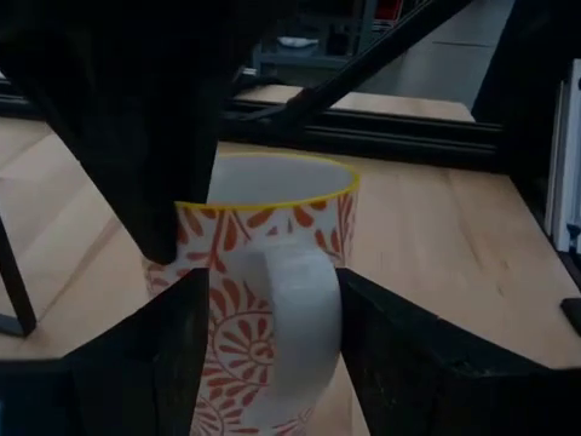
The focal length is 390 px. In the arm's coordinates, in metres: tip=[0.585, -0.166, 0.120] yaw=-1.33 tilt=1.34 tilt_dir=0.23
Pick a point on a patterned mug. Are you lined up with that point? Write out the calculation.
Patterned mug: pixel (269, 231)
Spot straight below the gripper: (277, 290)
Offset right in the picture ≈ -0.004 m
Offset up in the picture ≈ 0.010 m
Picture right, in the arm's axes = (cos(yaw), sin(yaw)) = (cos(-1.33), sin(-1.33)) = (0.238, -0.971)
Picture up, in the arm's axes = (-sin(yaw), cos(yaw)) = (0.971, 0.238)
Move = offset right × picture right + offset up × picture up = -0.004 × (0.238, -0.971) + 0.010 × (0.971, 0.238) = (0.009, 0.006) m
Goal = tip + move = (0.585, -0.166) + (0.009, 0.006) = (0.594, -0.160) m
Length of the move = √(0.009² + 0.006²) = 0.011 m
Lined up (within 0.02 m)? 0.011 < 0.02, so yes
